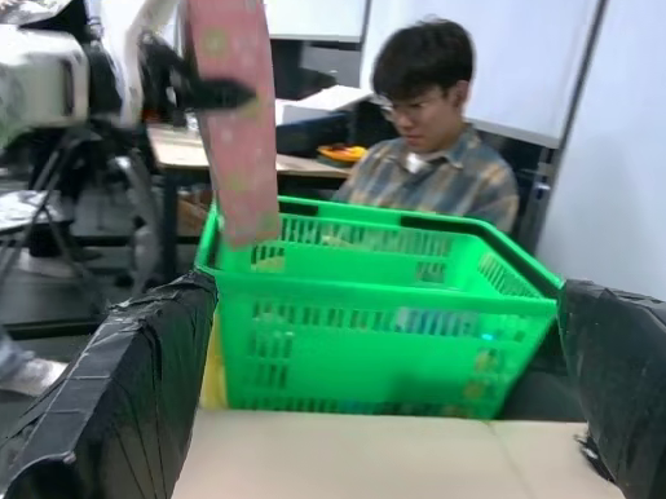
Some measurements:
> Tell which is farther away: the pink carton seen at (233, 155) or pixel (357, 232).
pixel (357, 232)
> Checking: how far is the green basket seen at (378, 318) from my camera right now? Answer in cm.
55.7
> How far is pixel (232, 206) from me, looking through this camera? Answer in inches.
19.9
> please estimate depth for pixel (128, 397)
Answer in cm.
6.4
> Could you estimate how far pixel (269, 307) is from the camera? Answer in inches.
21.7
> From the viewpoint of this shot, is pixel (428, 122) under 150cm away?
yes
